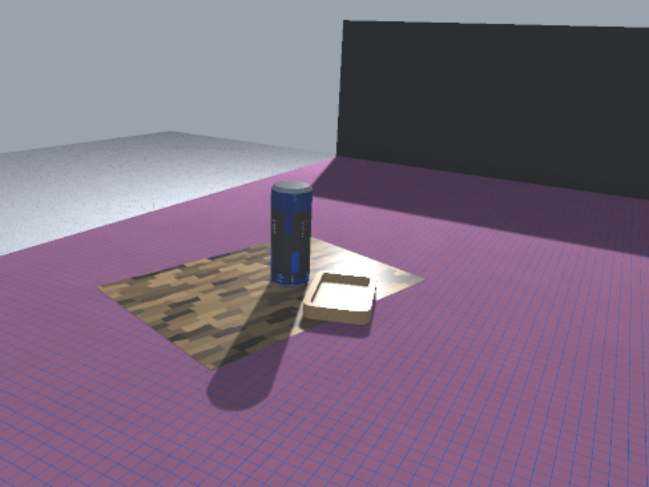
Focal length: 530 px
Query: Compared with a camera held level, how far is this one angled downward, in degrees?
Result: 19
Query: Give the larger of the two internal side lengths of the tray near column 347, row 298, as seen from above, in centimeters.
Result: 9.8
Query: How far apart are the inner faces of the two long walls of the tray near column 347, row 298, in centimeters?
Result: 6.4
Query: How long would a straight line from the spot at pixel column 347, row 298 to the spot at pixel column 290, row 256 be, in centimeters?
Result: 9.4
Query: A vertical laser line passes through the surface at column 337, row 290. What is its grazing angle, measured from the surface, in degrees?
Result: 90
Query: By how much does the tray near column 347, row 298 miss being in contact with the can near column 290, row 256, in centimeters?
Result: 1.1
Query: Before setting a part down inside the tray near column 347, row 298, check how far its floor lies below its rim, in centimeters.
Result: 0.8
